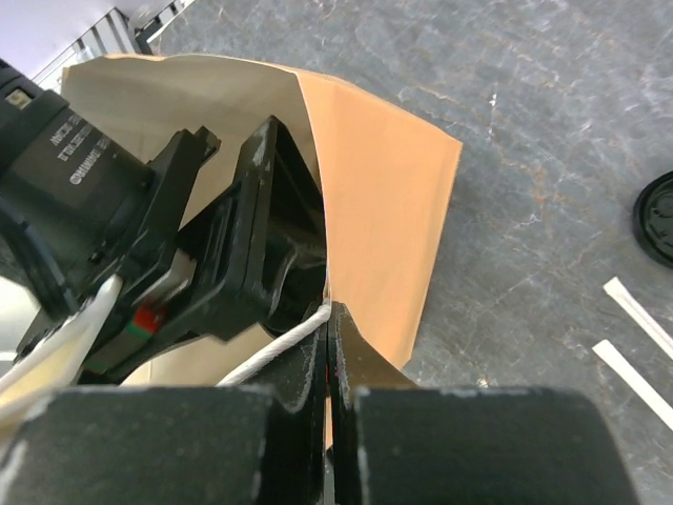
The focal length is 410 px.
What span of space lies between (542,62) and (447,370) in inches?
12.94

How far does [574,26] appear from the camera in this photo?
41.1 cm

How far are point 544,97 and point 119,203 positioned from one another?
0.42 metres

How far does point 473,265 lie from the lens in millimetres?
416

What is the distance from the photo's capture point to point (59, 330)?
115 millimetres

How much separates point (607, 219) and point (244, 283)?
0.40 m

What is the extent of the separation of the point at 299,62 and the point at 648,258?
0.43 meters

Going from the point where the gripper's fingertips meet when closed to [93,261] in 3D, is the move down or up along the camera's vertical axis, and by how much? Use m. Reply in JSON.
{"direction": "up", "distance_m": 0.018}

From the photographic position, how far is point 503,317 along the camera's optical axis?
403 mm

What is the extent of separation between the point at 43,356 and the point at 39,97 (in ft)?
0.25

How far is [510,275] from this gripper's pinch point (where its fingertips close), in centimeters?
31.0

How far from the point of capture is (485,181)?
0.42 metres

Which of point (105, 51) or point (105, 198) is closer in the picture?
point (105, 198)

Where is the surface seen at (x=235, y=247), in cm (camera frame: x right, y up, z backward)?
(-2.6, 0.1, -10.7)

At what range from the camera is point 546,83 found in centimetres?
41.3

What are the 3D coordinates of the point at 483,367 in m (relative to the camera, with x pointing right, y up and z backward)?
(0.146, -0.112, -0.403)

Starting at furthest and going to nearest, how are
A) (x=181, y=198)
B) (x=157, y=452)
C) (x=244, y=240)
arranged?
(x=181, y=198)
(x=244, y=240)
(x=157, y=452)

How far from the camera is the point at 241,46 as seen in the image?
1.744 ft

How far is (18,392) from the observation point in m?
0.11

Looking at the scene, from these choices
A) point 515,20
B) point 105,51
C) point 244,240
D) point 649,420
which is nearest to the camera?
point 244,240

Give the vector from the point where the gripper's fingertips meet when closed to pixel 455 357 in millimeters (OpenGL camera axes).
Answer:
(124, -83, -263)

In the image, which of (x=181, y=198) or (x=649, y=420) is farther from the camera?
(x=649, y=420)

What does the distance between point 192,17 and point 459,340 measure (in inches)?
21.41

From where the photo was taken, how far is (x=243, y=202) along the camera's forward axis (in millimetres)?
121

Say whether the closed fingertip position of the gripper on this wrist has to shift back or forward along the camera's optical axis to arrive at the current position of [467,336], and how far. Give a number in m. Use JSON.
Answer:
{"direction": "forward", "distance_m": 0.262}

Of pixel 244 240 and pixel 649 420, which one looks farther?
pixel 649 420

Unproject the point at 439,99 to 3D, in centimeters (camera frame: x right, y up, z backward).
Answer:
(11.4, 16.7, -44.5)
